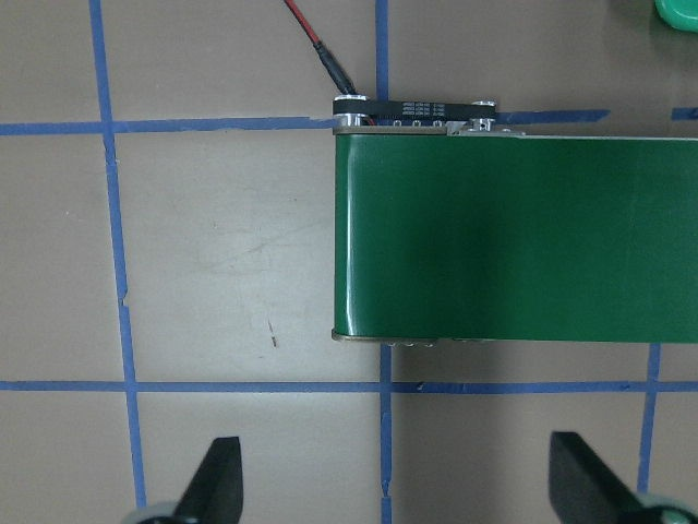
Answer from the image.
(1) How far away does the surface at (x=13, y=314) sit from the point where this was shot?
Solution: About 47.1 cm.
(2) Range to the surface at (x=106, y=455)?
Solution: About 49.3 cm.
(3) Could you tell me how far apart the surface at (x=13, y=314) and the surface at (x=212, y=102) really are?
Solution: Around 27.4 cm, point to point.
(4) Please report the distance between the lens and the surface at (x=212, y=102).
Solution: Somewhere near 43.0 cm.
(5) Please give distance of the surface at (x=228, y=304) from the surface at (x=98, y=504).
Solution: 25.1 cm or so.
